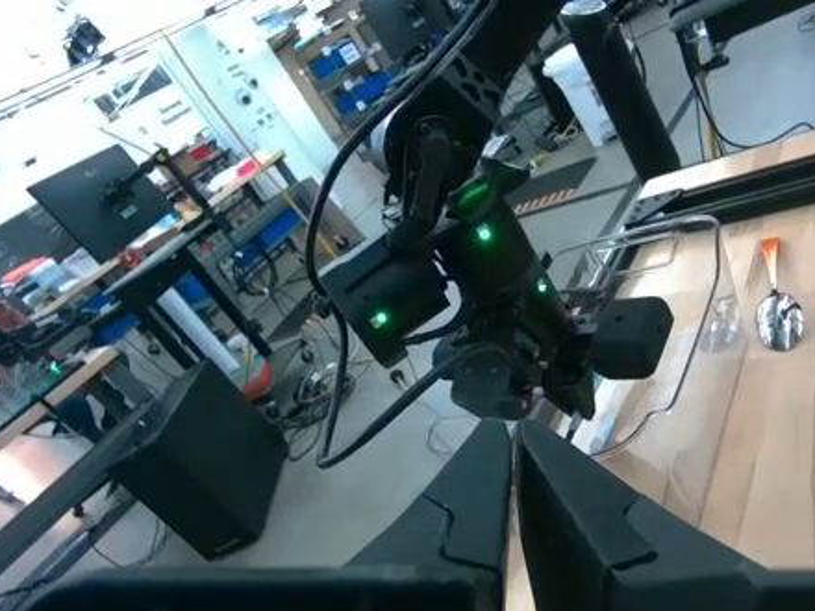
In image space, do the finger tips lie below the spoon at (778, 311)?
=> Yes
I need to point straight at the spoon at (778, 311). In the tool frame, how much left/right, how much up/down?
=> Right: 24.8 cm / down: 8.9 cm
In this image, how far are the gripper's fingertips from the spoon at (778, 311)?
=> About 44.9 cm
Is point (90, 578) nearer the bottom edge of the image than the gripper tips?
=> Yes
